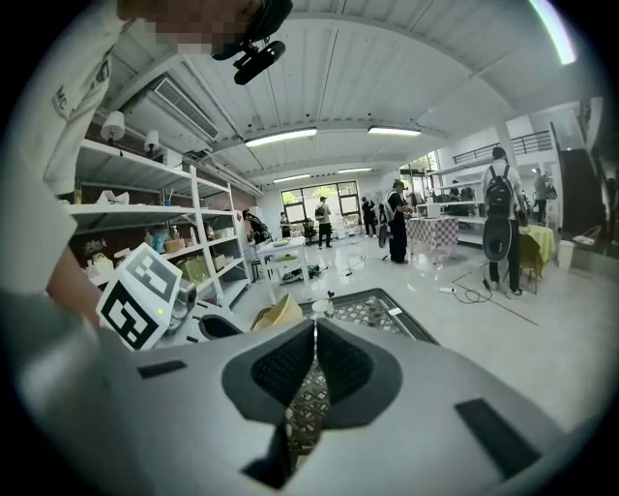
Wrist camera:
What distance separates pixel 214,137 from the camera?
~167.9 cm
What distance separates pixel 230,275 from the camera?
~263.1 cm
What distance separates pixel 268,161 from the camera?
~364.9 cm
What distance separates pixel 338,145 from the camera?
~333.8 cm
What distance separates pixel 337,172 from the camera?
~451.6 cm
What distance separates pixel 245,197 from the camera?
~446.8 cm
